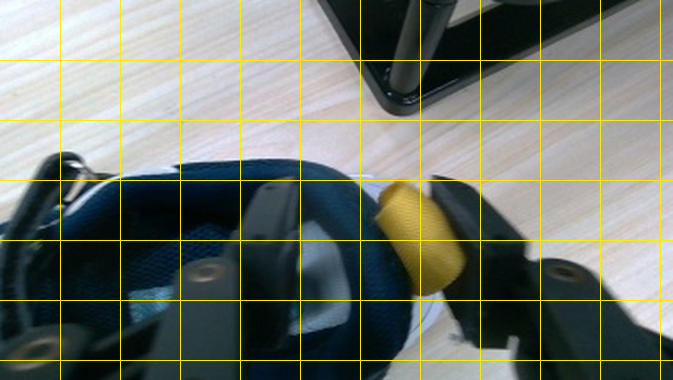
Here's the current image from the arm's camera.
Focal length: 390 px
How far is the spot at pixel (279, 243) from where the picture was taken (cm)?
The spot at pixel (279, 243) lies at roughly 7.3 cm from the camera.

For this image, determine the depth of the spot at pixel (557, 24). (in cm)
The z-distance from the camera to the spot at pixel (557, 24) is 20.2 cm.

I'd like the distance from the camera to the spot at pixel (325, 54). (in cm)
The spot at pixel (325, 54) is at a depth of 20.7 cm.

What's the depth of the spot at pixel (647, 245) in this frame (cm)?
The depth at the spot at pixel (647, 245) is 18.9 cm.

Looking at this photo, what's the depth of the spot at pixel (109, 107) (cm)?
Looking through the camera, the spot at pixel (109, 107) is about 19.7 cm away.

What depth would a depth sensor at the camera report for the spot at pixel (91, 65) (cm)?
The spot at pixel (91, 65) sits 20.2 cm from the camera.

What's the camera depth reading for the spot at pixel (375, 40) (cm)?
Measured from the camera, the spot at pixel (375, 40) is 19.9 cm away.

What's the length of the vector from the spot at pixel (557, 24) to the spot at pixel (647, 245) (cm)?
As the crow flies, the spot at pixel (557, 24) to the spot at pixel (647, 245) is 11.9 cm.

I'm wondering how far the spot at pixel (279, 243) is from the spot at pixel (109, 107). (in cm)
Taking depth into account, the spot at pixel (109, 107) and the spot at pixel (279, 243) are 17.2 cm apart.

